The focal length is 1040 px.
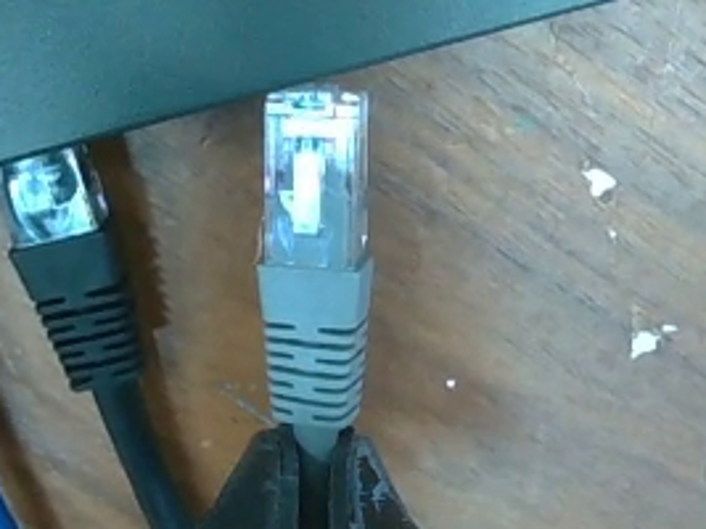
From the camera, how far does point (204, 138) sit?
0.477ft

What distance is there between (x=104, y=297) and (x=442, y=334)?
0.164ft

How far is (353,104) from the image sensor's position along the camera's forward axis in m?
0.13

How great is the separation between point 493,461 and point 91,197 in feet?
0.24

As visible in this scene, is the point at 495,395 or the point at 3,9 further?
the point at 495,395

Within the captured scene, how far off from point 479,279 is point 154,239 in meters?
0.05

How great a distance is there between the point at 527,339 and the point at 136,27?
0.241 feet

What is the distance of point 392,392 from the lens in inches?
6.18

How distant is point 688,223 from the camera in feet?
0.50

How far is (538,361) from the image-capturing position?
0.513 ft

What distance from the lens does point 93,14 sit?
0.12 metres

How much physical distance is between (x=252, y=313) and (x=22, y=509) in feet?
0.16

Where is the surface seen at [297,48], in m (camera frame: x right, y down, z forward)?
(-0.006, -0.024, 0.118)

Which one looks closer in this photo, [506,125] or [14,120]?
[14,120]

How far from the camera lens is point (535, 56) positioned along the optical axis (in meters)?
0.14

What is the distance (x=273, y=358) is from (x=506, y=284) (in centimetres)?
3.8

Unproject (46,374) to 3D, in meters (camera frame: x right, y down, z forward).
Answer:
(-0.046, 0.016, 0.154)

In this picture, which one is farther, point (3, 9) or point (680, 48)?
point (680, 48)

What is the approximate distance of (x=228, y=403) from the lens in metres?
0.16

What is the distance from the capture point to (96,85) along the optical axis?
0.12 metres

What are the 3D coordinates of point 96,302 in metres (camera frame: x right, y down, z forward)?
(-0.034, 0.005, 0.136)
